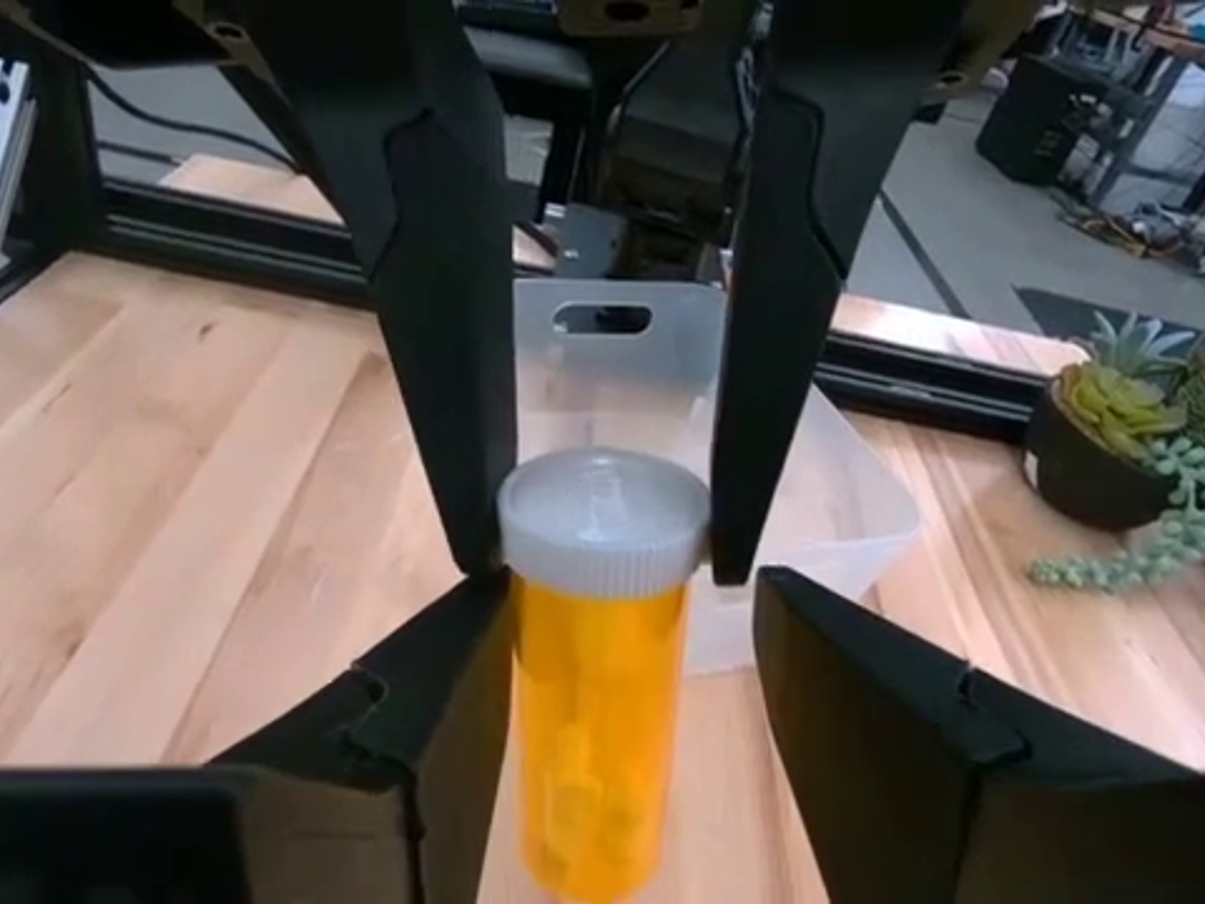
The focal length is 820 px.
<question>Depth to the dark pot, please. Report lengths in centimeters.</question>
<answer>45.8 cm</answer>
<question>Depth to the white cap, please. Report lengths in centimeters.</question>
<answer>9.9 cm</answer>
<question>6 cm wide hole, the white cap pass or not</question>
<answer>Yes</answer>
